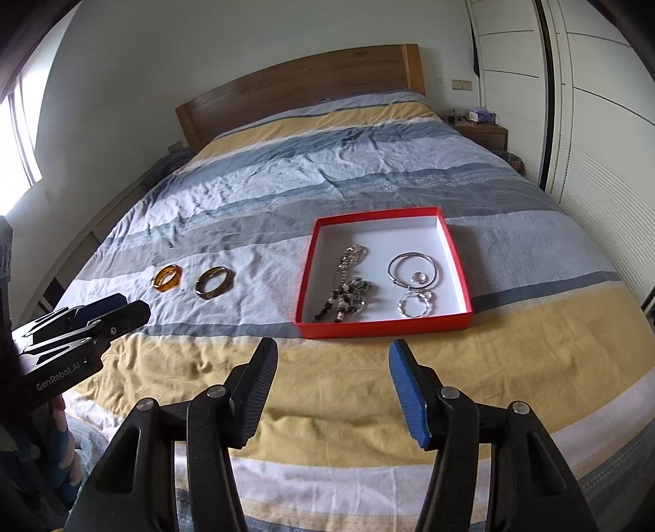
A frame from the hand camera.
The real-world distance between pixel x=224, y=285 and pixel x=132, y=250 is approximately 56.4cm.
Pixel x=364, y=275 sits 36.2cm from the camera.
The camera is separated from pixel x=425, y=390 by 7.7cm.
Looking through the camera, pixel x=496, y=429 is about 5.6cm away.
